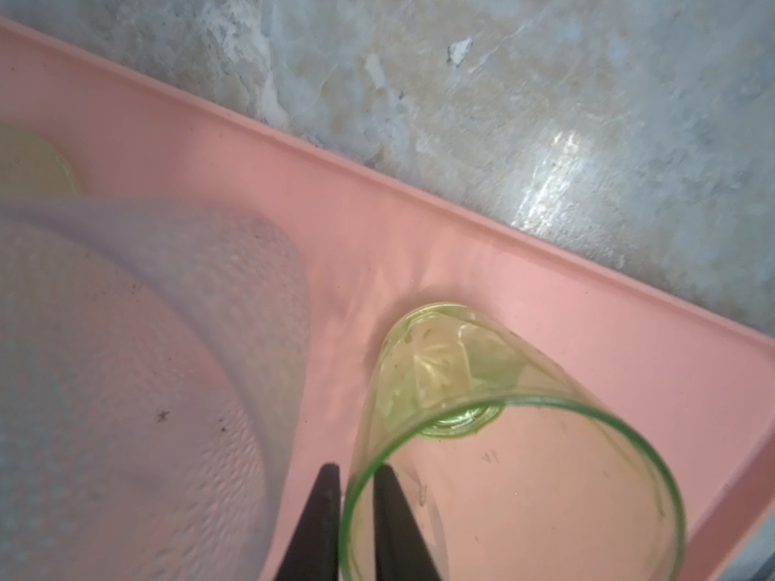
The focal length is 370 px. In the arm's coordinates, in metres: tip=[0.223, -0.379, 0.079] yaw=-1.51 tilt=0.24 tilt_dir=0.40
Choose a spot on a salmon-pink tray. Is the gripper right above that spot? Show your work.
Salmon-pink tray: at (730, 399)
Spot straight below the gripper: (368, 361)
Error right in the image: about 0.151 m
Error up in the image: about -0.012 m
Image right, in the arm's axes = (cos(yaw), sin(yaw)) = (cos(-1.51), sin(-1.51)) = (0.061, -0.998)
Image up, in the arm's axes = (-sin(yaw), cos(yaw)) = (0.998, 0.061)
Move = error right * image right + error up * image up = 0.151 * (0.061, -0.998) + (-0.012) * (0.998, 0.061) = (-0.003, -0.151) m
New position = tip + move = (0.223, -0.379) + (-0.003, -0.151) = (0.220, -0.530) m
Length of the move = sqrt((-0.003)^2 + (-0.151)^2) = 0.151 m
Lined up (within 0.02 m)? 0.151 >= 0.02, so no
